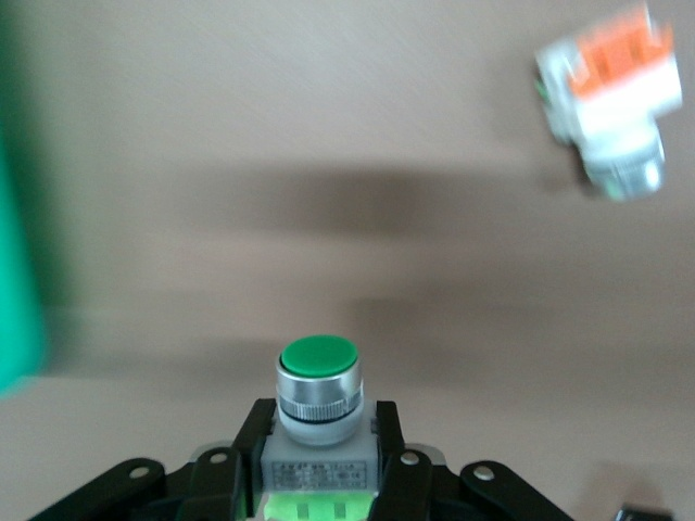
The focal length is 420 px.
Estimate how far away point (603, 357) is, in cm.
21.8
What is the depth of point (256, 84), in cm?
17.5
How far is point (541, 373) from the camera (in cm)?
22.1
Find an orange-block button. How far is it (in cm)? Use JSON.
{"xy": [613, 103], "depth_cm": 15.3}
